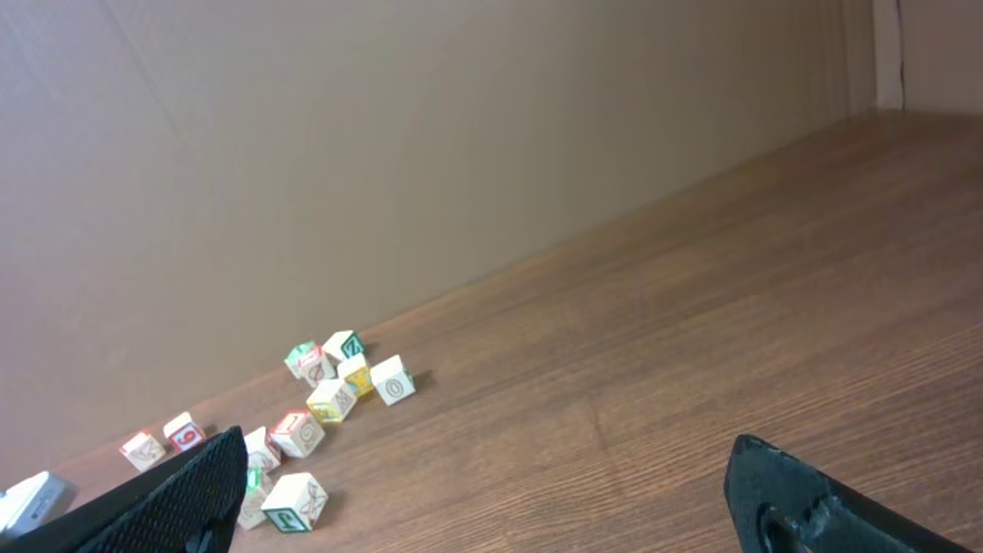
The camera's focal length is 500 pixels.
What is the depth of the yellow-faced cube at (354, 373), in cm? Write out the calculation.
Real size ≈ 3.9 cm
Edge pixels: (347, 358), (365, 393)
Size in pixels = √((365 - 347)² + (393 - 358)²) = 39 px
Distance = focal length · real size / size in pixels = 500 · 3.9 / 39 = 50.0 cm
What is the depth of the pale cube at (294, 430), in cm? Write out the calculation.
Real size ≈ 4.0 cm
Edge pixels: (283, 419), (313, 449)
Size in pixels = √((313 - 283)² + (449 - 419)²) = 42 px
Distance = focal length · real size / size in pixels = 500 · 4.0 / 42 = 47.6 cm
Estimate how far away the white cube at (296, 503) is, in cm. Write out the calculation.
Real size ≈ 3.9 cm
Edge pixels: (273, 487), (316, 517)
Size in pixels = √((316 - 273)² + (517 - 487)²) = 52 px
Distance = focal length · real size / size in pixels = 500 · 3.9 / 52 = 37.5 cm
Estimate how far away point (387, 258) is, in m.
0.62
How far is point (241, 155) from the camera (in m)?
0.56
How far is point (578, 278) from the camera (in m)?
0.53
